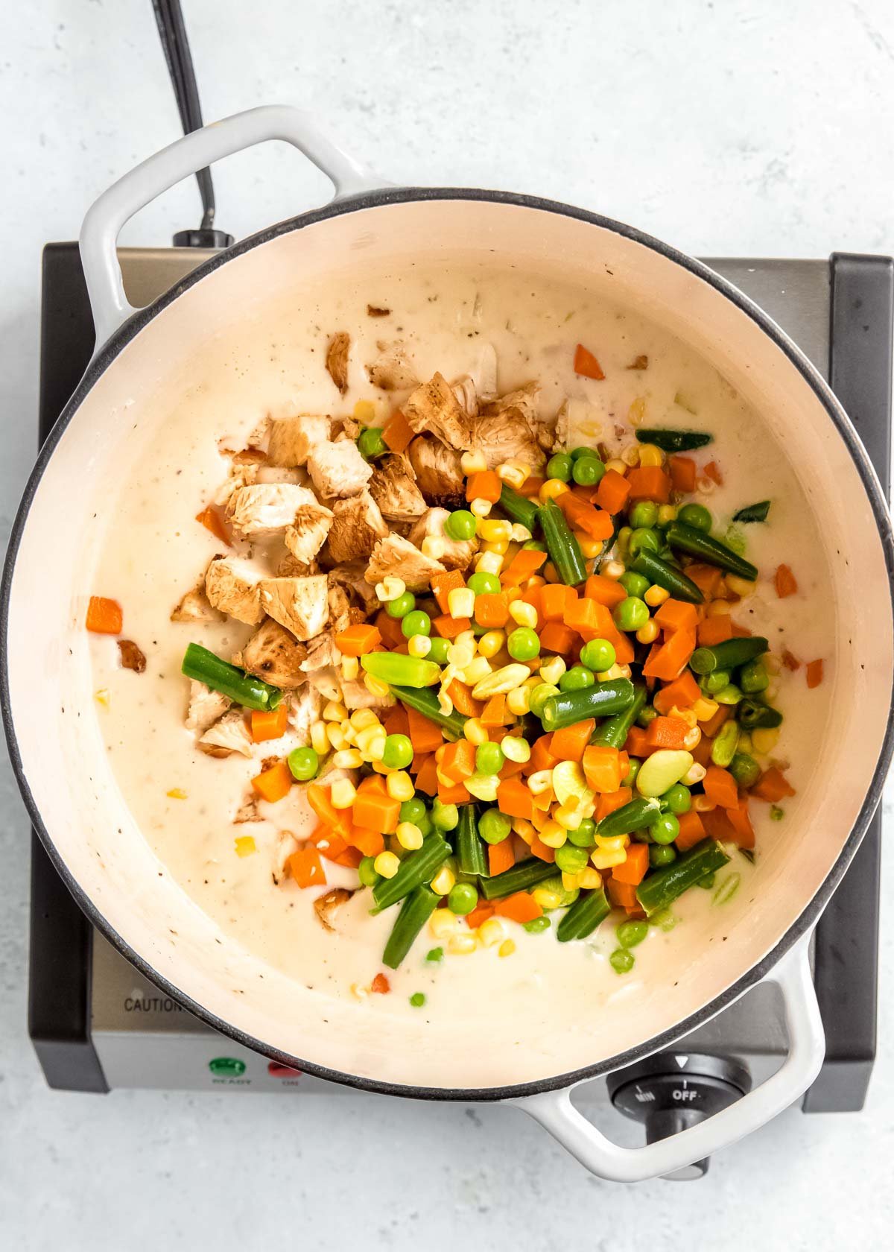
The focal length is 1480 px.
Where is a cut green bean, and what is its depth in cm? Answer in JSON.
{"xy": [229, 680], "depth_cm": 50.7}
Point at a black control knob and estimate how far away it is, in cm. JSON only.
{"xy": [678, 1095], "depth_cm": 50.0}
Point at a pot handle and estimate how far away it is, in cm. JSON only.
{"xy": [720, 1122], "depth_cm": 45.6}
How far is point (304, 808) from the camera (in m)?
0.518
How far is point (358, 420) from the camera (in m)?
0.515
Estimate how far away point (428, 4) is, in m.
0.587
